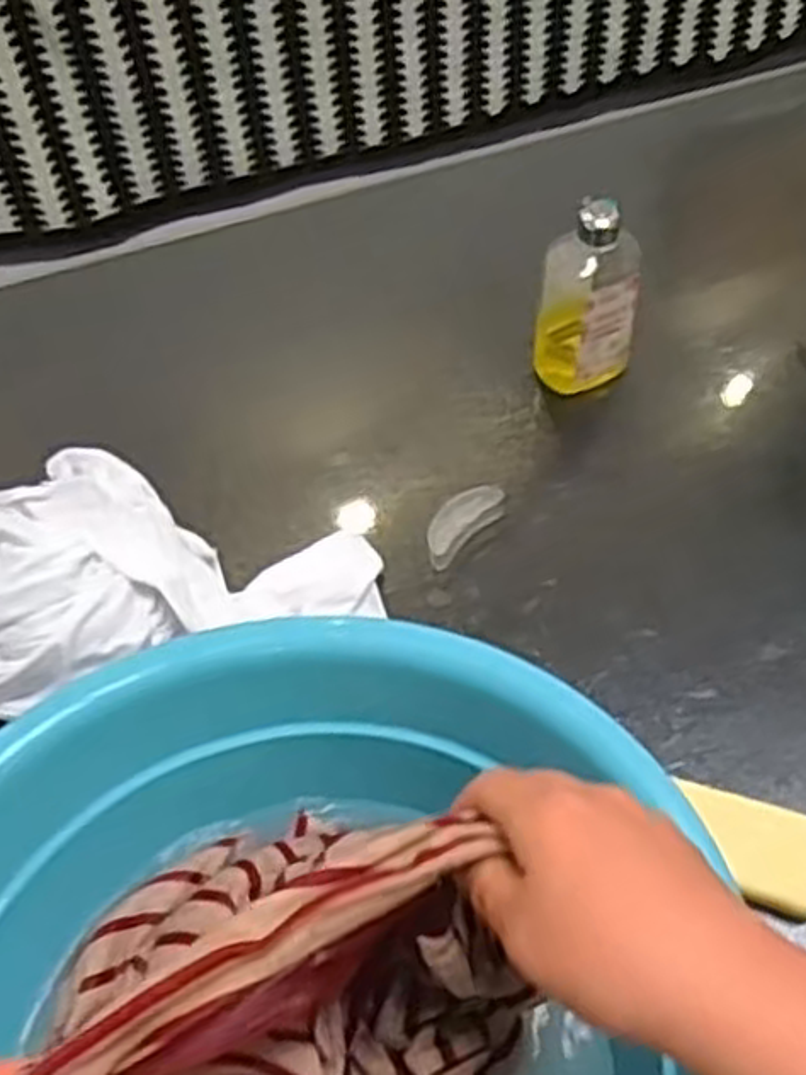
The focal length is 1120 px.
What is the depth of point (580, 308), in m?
0.706
